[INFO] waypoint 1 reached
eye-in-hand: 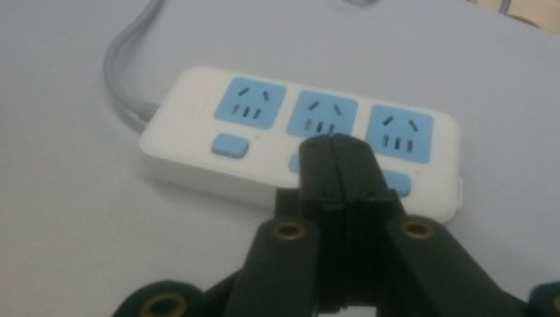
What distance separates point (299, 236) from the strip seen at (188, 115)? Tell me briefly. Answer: Around 0.16 m, point to point.
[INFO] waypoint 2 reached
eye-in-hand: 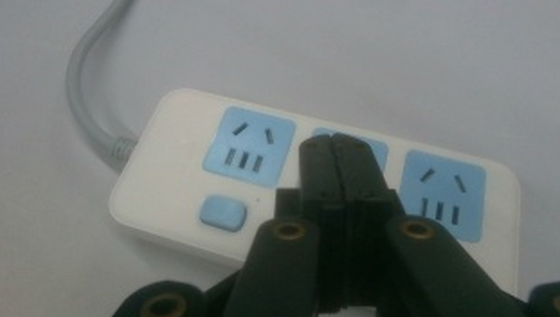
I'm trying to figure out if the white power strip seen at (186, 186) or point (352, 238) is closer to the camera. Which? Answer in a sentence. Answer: Pretty sure it's point (352, 238).
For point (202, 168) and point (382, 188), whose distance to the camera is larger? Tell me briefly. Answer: Point (202, 168).
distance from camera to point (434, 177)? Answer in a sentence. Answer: It's 0.16 m away.
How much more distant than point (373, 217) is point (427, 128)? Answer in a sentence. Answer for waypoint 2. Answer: Depth difference is 0.12 m.
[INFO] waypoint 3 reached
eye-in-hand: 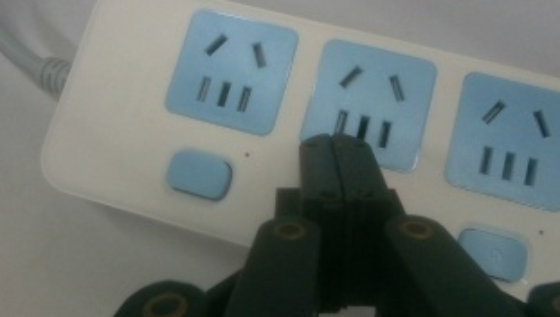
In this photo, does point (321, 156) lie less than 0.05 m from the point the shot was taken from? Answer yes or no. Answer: No
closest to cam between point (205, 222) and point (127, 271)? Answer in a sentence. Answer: Point (205, 222) sits closer.
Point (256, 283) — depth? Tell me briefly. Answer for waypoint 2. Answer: Around 0.06 m.
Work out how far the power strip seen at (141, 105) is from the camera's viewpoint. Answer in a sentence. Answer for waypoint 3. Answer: The camera is 0.12 m from the power strip seen at (141, 105).
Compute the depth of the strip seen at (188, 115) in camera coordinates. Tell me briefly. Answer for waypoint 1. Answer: About 0.22 m from the camera.
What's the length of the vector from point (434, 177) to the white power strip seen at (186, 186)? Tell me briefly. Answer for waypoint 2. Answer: Estimated: 0.10 m.
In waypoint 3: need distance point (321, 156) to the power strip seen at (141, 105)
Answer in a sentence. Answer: That's roughly 0.06 m.
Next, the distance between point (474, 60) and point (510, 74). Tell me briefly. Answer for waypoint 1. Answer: Somewhere around 0.03 m.
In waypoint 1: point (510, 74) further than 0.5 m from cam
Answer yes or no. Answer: No
